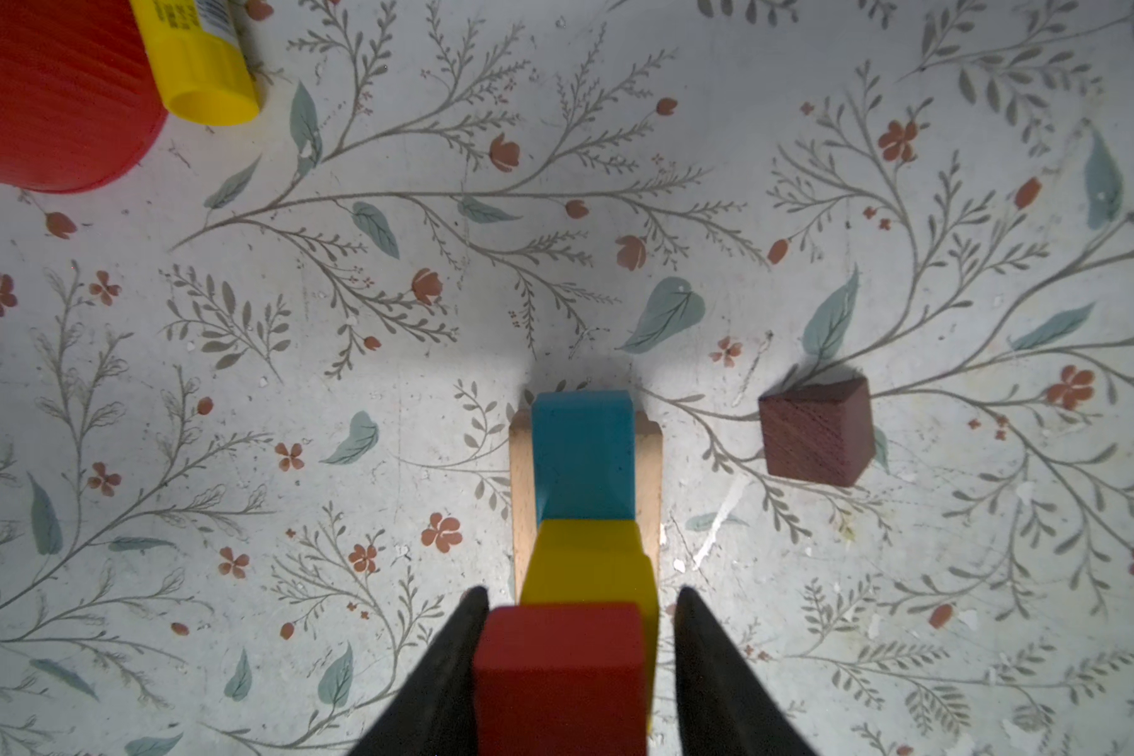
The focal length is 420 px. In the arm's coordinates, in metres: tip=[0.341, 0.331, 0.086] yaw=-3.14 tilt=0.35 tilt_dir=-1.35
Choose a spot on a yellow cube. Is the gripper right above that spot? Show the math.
Yellow cube: at (589, 556)
Where the gripper would land: (578, 611)
Offset right in the image ≈ 0.002 m
Offset up in the image ≈ 0.006 m
Image right, in the arm's axes = (cos(yaw), sin(yaw)) = (cos(-3.14), sin(-3.14)) = (-1.000, -0.002)
Image up, in the arm's axes = (-sin(yaw), cos(yaw)) = (0.002, -1.000)
Move = offset right × image right + offset up × image up = 0.002 × (-1.000, -0.002) + 0.006 × (0.002, -1.000) = (-0.002, -0.006) m
Target = tip + move = (0.341, 0.331) + (-0.002, -0.006) = (0.339, 0.325) m
Distance to move = √((-0.002)² + (-0.006)²) = 0.006 m
Lined up (within 0.02 m)? 0.006 < 0.02, so yes
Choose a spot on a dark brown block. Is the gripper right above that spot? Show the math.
Dark brown block: at (814, 432)
Where the gripper would land: (578, 611)
Offset right in the image ≈ 0.078 m
Offset up in the image ≈ 0.023 m
Image right, in the arm's axes = (cos(yaw), sin(yaw)) = (cos(-3.14), sin(-3.14)) = (-1.000, -0.002)
Image up, in the arm's axes = (-sin(yaw), cos(yaw)) = (0.002, -1.000)
Move = offset right × image right + offset up × image up = 0.078 × (-1.000, -0.002) + 0.023 × (0.002, -1.000) = (-0.078, -0.023) m
Target = tip + move = (0.341, 0.331) + (-0.078, -0.023) = (0.263, 0.308) m
Distance to move = √((-0.078)² + (-0.023)²) = 0.081 m
Lined up (within 0.02 m)? 0.081 ≥ 0.02, so no
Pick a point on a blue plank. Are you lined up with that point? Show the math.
Blue plank: at (583, 458)
Where the gripper would land: (578, 611)
Offset right in the image ≈ -0.001 m
Offset up in the image ≈ 0.023 m
Image right, in the arm's axes = (cos(yaw), sin(yaw)) = (cos(-3.14), sin(-3.14)) = (-1.000, -0.002)
Image up, in the arm's axes = (-sin(yaw), cos(yaw)) = (0.002, -1.000)
Move = offset right × image right + offset up × image up = -0.001 × (-1.000, -0.002) + 0.023 × (0.002, -1.000) = (0.001, -0.023) m
Target = tip + move = (0.341, 0.331) + (0.001, -0.023) = (0.342, 0.308) m
Distance to move = √(0.001² + (-0.023)²) = 0.023 m
Lined up (within 0.02 m)? 0.023 ≥ 0.02, so no
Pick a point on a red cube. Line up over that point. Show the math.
Red cube: at (562, 675)
Where the gripper would land: (578, 611)
Offset right in the image ≈ -0.001 m
Offset up in the image ≈ 0.006 m (measured parallel to the ground, though from here the point appears below the landing spot)
Image right, in the arm's axes = (cos(yaw), sin(yaw)) = (cos(-3.14), sin(-3.14)) = (-1.000, -0.002)
Image up, in the arm's axes = (-sin(yaw), cos(yaw)) = (0.002, -1.000)
Move = offset right × image right + offset up × image up = -0.001 × (-1.000, -0.002) + 0.006 × (0.002, -1.000) = (0.001, -0.006) m
Target = tip + move = (0.341, 0.331) + (0.001, -0.006) = (0.342, 0.325) m
Distance to move = √(0.001² + (-0.006)²) = 0.006 m
Lined up before moving (within 0.02 m)? 0.006 < 0.02, so yes
